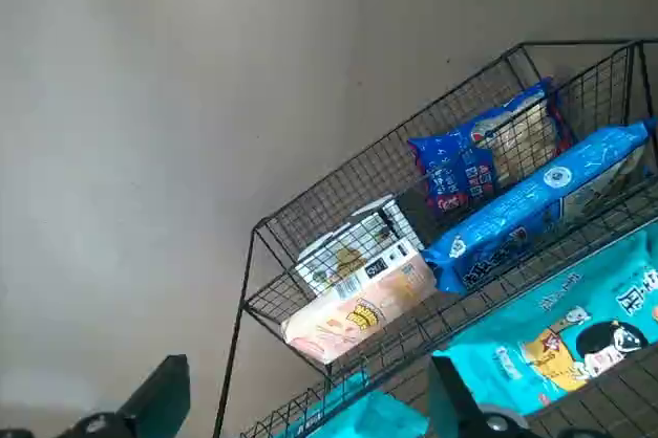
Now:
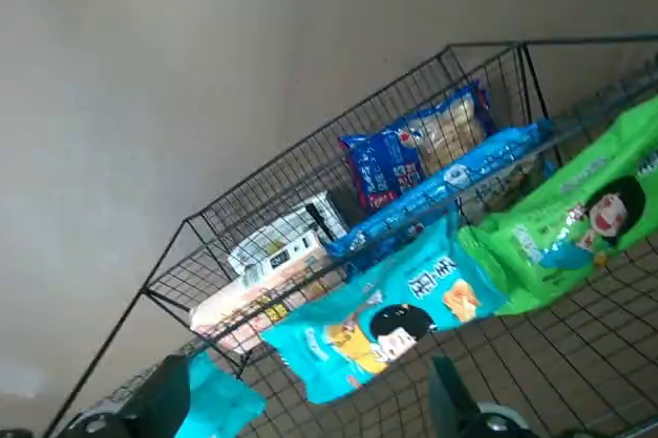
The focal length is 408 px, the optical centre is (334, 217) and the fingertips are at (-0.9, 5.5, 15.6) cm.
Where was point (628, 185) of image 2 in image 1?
out of view
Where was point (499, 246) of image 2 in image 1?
out of view
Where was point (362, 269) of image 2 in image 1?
[464, 277]
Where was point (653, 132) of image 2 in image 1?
out of view
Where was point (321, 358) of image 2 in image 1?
[513, 377]
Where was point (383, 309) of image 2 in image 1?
[591, 327]
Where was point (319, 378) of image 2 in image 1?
[505, 397]
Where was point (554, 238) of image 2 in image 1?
out of view
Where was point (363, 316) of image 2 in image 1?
[568, 334]
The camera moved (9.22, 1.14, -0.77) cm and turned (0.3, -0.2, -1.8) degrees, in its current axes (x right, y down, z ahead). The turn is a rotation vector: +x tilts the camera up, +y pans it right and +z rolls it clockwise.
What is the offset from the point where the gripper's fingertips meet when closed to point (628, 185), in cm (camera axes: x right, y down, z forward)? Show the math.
In image 1: out of view, so can't triangulate
Depth ≈ 17.8 cm
Right of the camera ≈ 13.0 cm
Down from the camera ≈ -1.4 cm
Offset = (right, down, depth) - fingertips = (13.0, -1.4, 17.8) - (-0.9, 5.5, 15.6) = (13.9, -6.9, 2.2) cm
Between the fingers? no
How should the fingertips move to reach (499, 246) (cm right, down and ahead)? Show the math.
In image 1: out of view, so can't triangulate
Depth ≈ 20.3 cm
Right of the camera = (x - centre x) · depth / focal length = (499 - 334) · 20.3 / 408 = 8.2 cm
Down from the camera = (y - centre y) · depth / focal length = (246 - 217) · 20.3 / 408 = 1.4 cm
Offset = (right, down, depth) - fingertips = (8.2, 1.4, 20.3) - (-0.9, 5.5, 15.6) = (9.1, -4.1, 4.7) cm
Between the fingers? no
